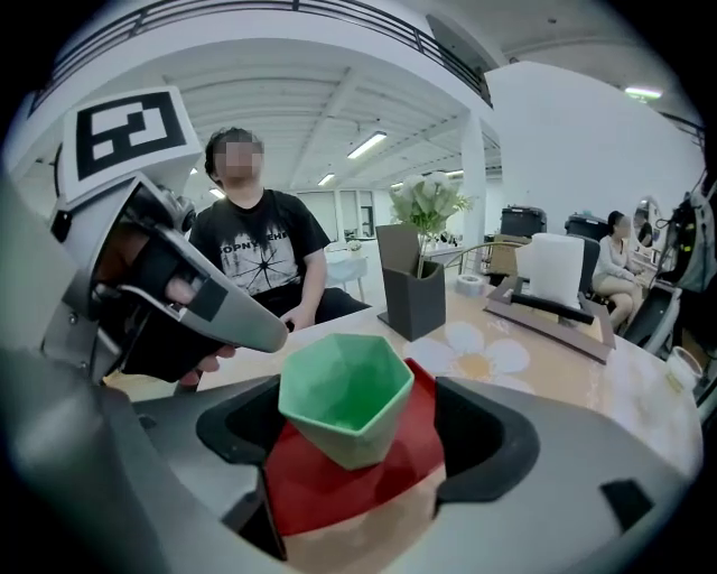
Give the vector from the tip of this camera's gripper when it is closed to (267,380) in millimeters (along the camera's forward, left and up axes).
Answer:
(-38, 36, 11)

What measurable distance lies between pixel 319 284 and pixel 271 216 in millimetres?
283

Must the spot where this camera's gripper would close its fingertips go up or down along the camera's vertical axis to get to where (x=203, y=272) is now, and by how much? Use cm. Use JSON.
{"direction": "up", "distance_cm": 6.1}

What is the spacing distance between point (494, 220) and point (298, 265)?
4458 millimetres

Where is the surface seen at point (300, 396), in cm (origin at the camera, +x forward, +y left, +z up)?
(8.3, 3.2, -5.9)

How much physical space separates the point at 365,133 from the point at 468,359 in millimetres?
3553

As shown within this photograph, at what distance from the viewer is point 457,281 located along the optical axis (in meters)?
0.363

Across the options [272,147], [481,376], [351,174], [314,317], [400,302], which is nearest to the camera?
[481,376]

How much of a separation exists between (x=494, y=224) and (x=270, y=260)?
4.546 metres

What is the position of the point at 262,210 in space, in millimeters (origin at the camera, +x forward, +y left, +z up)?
(485, 316, 266)

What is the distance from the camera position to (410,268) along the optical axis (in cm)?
26.3

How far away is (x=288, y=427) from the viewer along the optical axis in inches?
4.84

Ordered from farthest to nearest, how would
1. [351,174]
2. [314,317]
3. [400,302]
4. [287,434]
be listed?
[351,174] > [314,317] > [400,302] > [287,434]

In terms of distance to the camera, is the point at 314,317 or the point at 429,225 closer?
the point at 429,225

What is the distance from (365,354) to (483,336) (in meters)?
0.211

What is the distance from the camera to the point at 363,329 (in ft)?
0.889

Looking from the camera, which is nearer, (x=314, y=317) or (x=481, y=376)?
(x=481, y=376)

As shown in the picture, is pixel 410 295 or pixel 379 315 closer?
pixel 410 295

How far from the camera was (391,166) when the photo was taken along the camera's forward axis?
3709 mm

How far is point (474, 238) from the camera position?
1911mm

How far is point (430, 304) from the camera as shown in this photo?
231 mm

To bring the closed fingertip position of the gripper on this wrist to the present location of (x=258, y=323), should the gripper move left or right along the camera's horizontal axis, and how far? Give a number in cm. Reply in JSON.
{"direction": "left", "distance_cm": 5.1}

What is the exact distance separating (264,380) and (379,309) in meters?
0.267

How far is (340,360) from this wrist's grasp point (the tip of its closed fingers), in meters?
0.016

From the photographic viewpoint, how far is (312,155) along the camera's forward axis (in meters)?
2.839

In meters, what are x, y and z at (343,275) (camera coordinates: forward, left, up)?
(1.838, 0.167, 0.170)

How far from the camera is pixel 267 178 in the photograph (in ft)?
11.639
